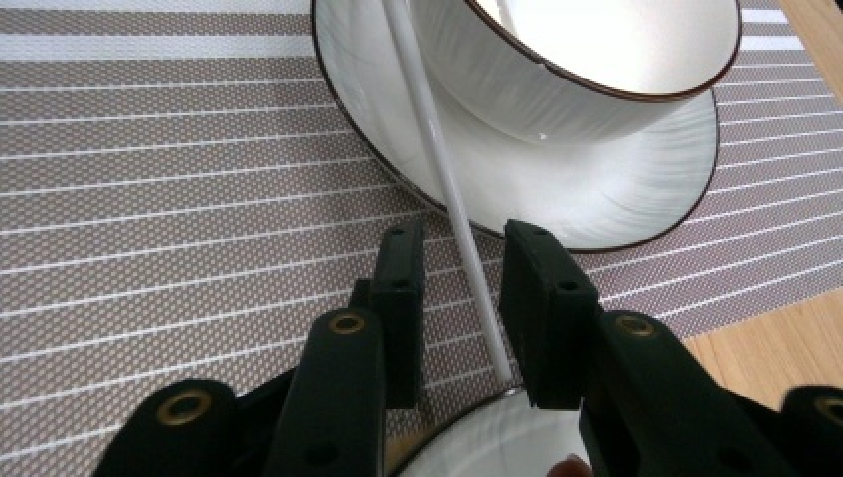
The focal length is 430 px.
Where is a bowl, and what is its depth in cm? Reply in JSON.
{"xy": [569, 76], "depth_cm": 11.4}
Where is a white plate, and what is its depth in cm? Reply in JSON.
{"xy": [607, 193], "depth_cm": 18.7}
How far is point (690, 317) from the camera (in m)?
0.191
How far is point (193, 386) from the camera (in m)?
0.061
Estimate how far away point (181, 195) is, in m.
0.148
